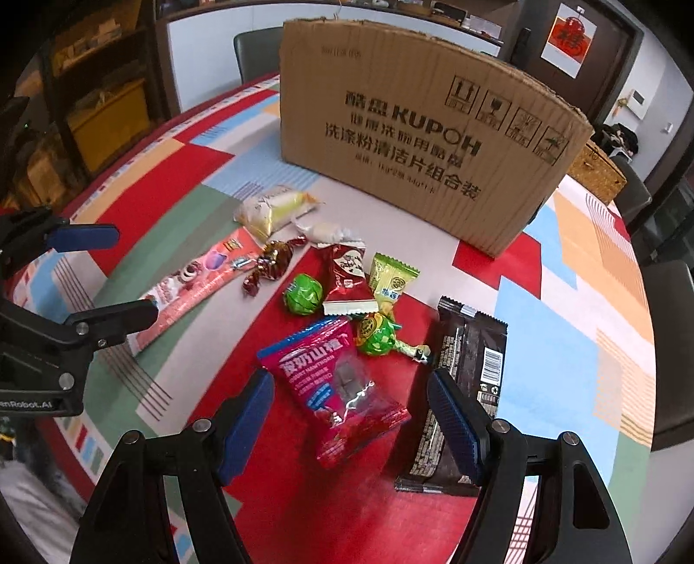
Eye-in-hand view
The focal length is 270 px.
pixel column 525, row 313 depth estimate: 7.8 inches.
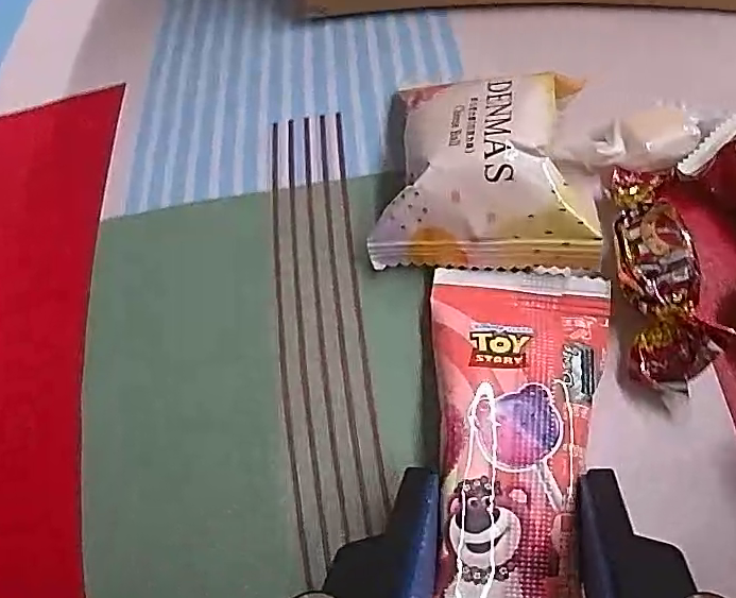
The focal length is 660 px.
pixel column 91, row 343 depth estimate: 6.0 inches.
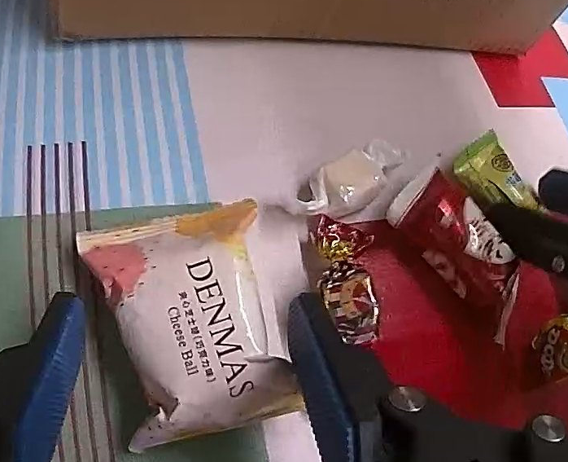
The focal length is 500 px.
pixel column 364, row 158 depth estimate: 6.7 inches.
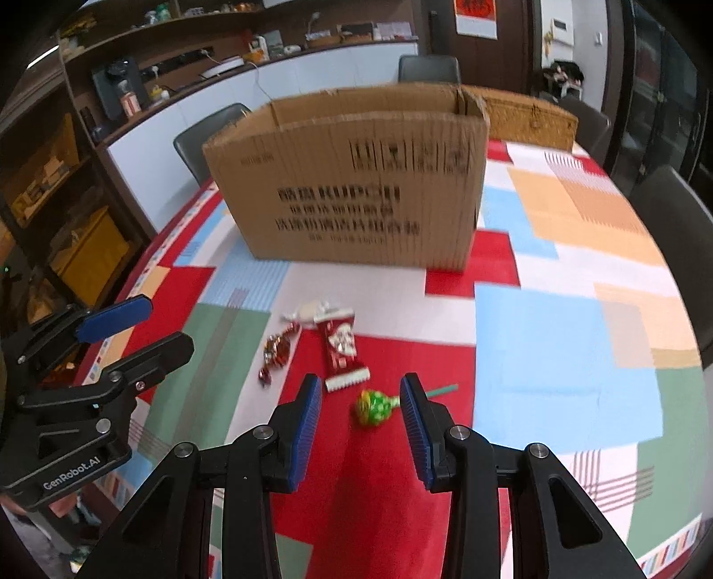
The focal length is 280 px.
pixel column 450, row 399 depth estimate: 7.5 inches.
